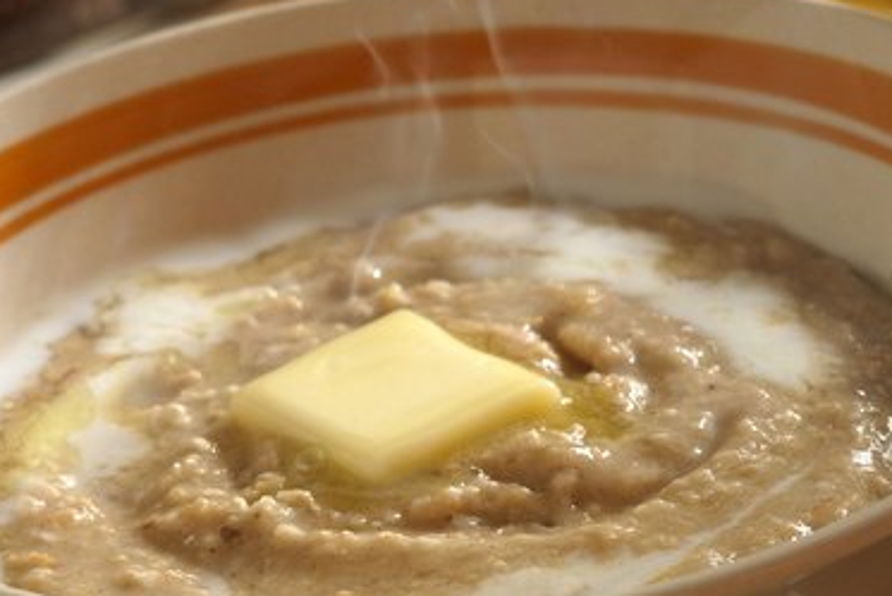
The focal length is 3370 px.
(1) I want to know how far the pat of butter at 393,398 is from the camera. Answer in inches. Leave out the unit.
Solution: 17.0
